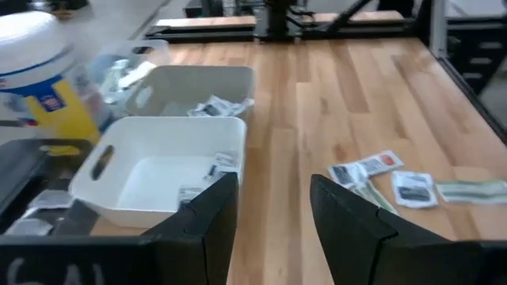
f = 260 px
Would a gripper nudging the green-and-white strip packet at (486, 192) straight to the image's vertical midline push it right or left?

left

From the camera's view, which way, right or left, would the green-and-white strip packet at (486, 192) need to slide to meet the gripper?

left

